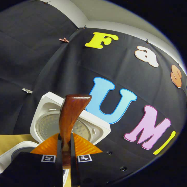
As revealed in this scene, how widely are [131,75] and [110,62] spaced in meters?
0.196

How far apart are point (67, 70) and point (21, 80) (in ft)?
1.499

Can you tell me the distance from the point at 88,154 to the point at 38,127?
8.93 inches

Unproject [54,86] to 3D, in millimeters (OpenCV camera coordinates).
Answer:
(-294, -63, 591)

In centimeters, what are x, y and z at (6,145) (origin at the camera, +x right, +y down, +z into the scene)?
(-40.6, 32.5, 15.6)

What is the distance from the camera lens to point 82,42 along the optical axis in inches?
26.75

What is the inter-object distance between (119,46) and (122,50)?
63 millimetres

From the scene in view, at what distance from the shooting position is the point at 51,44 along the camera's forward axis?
61.7cm

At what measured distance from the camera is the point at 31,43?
477mm

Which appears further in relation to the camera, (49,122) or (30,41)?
(30,41)

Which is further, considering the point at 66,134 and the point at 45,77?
the point at 45,77

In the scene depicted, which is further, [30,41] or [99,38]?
[99,38]

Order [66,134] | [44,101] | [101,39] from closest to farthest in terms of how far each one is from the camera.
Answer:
[66,134] → [44,101] → [101,39]

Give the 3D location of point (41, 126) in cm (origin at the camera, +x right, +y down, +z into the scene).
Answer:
(-15.7, 12.5, 21.0)

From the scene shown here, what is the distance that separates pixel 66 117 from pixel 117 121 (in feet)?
1.767

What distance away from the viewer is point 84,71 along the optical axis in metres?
0.619

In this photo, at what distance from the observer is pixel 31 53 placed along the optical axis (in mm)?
526

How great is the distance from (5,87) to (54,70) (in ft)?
1.763

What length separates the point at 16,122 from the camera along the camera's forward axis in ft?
1.667

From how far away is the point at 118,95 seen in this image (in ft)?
1.923

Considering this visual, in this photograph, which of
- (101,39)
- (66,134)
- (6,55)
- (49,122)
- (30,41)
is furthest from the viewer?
(101,39)

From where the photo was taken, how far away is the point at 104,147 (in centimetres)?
50.4

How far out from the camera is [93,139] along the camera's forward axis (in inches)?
9.05
